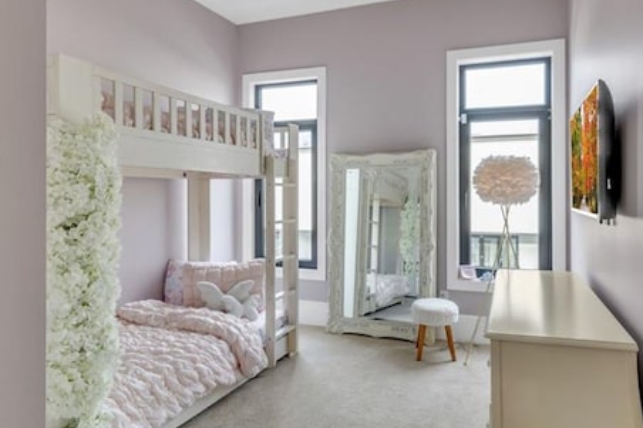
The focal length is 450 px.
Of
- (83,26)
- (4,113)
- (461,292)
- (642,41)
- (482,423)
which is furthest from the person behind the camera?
(461,292)

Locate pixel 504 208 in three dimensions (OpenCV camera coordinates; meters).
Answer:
(1.38, -0.04, 3.30)

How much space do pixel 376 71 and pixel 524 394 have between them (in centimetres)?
334

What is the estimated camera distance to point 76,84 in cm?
200

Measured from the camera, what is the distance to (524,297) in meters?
1.87

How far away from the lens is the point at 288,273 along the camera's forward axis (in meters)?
3.68

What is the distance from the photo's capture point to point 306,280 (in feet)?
14.8

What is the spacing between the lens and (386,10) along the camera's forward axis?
4.04 m

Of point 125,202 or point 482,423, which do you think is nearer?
point 482,423

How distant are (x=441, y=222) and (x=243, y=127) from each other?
73.1 inches

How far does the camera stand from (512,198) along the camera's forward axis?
8.96 feet

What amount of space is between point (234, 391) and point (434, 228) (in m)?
2.04

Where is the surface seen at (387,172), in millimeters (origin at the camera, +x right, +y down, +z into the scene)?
(606, -375, 4043)

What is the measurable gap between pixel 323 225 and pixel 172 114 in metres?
2.09

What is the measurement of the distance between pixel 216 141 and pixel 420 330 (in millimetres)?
2071

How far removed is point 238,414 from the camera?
2.69 metres

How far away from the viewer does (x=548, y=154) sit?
359 cm

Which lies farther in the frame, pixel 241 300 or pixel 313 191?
pixel 313 191

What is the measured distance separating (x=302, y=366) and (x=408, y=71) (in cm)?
264

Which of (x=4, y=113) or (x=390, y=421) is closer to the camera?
(x=4, y=113)

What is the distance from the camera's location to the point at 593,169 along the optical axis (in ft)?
5.54

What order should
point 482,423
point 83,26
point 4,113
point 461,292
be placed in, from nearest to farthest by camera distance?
point 4,113
point 482,423
point 83,26
point 461,292

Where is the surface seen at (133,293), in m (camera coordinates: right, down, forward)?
(-1.45, 0.61, 3.70)
